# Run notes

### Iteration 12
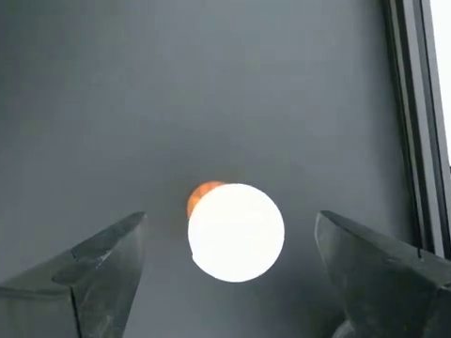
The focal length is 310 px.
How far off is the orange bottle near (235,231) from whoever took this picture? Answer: About 13.8 centimeters from the camera.
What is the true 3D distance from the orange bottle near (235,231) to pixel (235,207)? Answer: About 1.1 centimeters, straight-line.
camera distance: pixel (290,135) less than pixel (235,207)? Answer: No

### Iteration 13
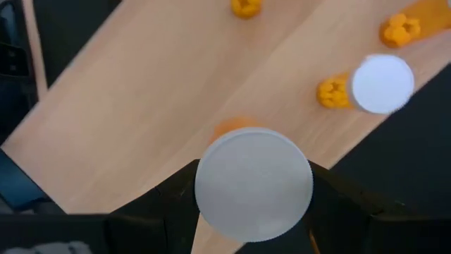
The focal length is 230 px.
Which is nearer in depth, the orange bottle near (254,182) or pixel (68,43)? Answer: The orange bottle near (254,182) is closest.

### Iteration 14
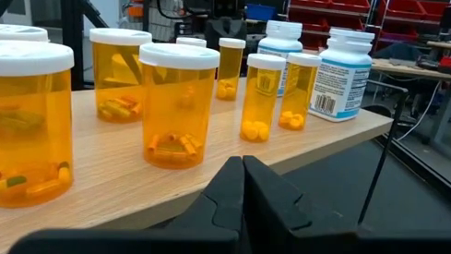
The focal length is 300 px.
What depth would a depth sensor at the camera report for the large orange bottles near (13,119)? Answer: That's 11.3 centimeters.
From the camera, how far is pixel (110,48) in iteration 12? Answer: About 18.9 centimeters from the camera.
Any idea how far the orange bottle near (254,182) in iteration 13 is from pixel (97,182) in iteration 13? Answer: roughly 15.3 centimeters
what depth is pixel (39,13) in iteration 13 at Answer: About 32.7 centimeters.
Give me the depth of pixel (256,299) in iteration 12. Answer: About 21.2 centimeters from the camera.
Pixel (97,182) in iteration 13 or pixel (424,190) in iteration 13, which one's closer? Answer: Pixel (97,182) in iteration 13 is closer.
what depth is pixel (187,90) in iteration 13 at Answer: Roughly 17.0 centimeters from the viewpoint.
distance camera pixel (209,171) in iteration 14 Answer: I'd say 17.3 centimeters.
